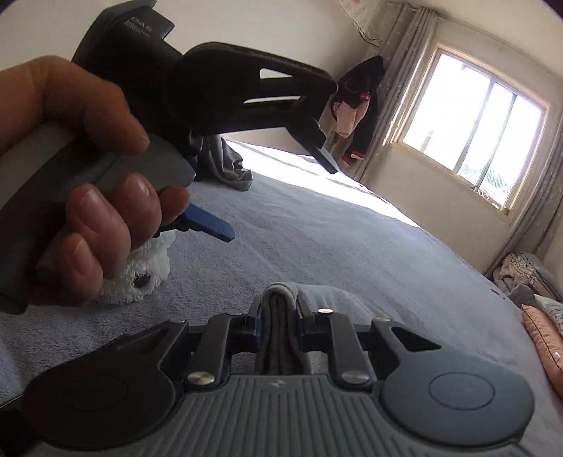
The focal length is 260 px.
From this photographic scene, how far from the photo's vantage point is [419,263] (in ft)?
2.409

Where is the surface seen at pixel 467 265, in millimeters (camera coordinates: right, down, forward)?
(1009, 142, 1125)

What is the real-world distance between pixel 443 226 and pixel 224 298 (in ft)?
8.105

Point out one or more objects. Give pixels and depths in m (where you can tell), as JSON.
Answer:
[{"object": "grey-blue bedspread", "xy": [352, 239], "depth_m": 0.646}, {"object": "dark grey crumpled garment", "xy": [225, 162], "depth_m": 0.651}, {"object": "bright window", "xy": [472, 127]}, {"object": "white fluffy plush toy", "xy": [137, 270]}, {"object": "grey fleece garment", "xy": [281, 327]}]

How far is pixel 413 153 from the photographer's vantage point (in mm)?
2272

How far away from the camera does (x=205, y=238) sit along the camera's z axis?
381 millimetres

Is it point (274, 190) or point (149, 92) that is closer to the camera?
point (149, 92)

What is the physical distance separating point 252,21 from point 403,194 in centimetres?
206.1

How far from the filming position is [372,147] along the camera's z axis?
2381mm

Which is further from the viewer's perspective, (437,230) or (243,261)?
(437,230)

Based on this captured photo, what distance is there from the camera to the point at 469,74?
5.755 feet

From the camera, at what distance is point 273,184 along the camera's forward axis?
80.7 cm

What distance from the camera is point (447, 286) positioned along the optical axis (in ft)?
2.198

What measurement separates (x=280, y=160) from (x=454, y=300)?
945 mm

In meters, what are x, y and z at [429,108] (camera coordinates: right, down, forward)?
(1.587, -1.376, 2.160)

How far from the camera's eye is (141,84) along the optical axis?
0.360 ft

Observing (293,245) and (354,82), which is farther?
(354,82)

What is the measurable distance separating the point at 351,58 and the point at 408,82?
612mm
